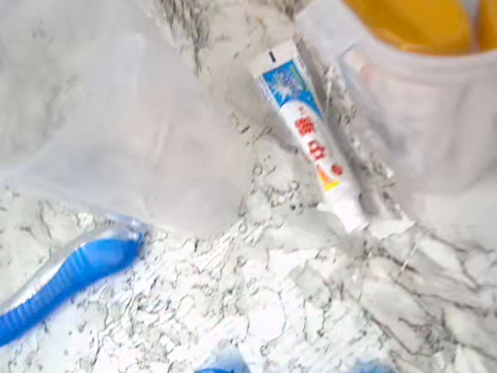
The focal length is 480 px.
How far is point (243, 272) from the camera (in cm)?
25.2
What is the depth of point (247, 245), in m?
0.256
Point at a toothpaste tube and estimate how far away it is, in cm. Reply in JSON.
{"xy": [279, 68], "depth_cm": 26.7}
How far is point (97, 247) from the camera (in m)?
0.264
